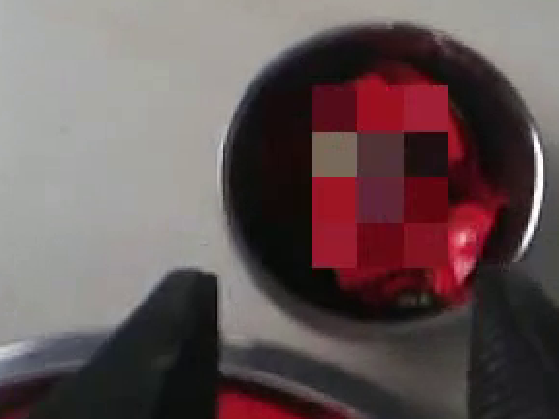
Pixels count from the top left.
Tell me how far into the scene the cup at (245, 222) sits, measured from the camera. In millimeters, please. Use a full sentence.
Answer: Seen from the camera, the cup at (245, 222) lies at a depth of 199 mm.
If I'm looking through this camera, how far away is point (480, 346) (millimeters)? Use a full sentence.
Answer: In camera coordinates, point (480, 346) has a depth of 114 mm.
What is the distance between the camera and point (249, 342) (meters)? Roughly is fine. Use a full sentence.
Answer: In this image, the depth of point (249, 342) is roughly 0.23 m.
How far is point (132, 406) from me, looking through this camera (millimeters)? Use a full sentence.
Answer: Point (132, 406) sits 87 mm from the camera.
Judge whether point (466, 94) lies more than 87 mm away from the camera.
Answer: yes
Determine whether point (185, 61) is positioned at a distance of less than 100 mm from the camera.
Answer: no
